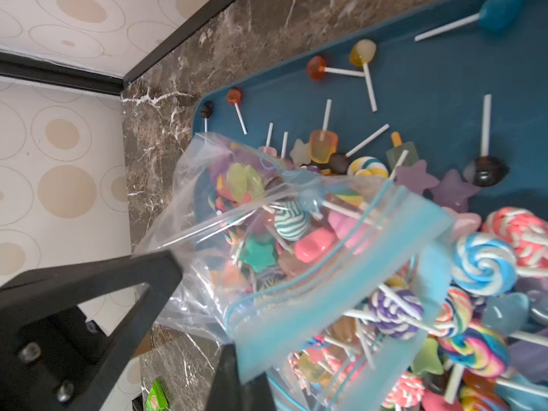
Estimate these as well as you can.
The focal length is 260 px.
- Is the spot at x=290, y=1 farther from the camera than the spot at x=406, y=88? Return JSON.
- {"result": true}
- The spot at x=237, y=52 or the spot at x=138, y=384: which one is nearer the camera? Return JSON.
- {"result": "spot at x=237, y=52"}
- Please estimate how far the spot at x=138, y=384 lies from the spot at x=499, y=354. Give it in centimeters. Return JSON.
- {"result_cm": 77.2}
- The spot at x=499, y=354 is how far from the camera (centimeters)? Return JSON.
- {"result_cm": 13.3}
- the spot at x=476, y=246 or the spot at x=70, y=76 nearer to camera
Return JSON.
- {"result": "spot at x=476, y=246"}
